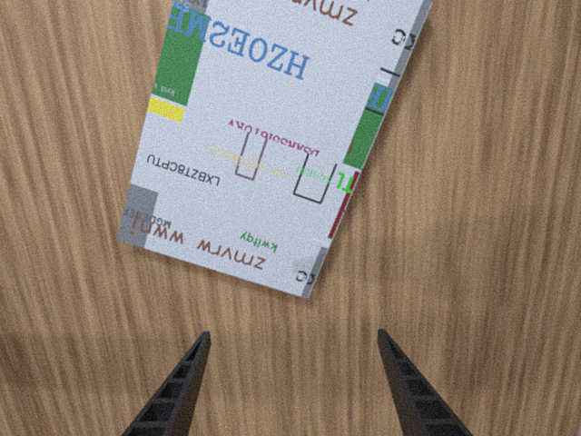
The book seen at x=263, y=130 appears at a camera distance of 8.9 inches.
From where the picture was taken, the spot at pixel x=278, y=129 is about 8.9 inches away.
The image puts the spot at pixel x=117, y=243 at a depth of 10.3 inches.
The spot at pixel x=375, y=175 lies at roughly 9.9 inches from the camera.
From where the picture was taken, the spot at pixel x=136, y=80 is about 9.0 inches away.
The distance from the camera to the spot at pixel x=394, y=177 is 9.9 inches.
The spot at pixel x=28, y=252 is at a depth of 10.3 inches.
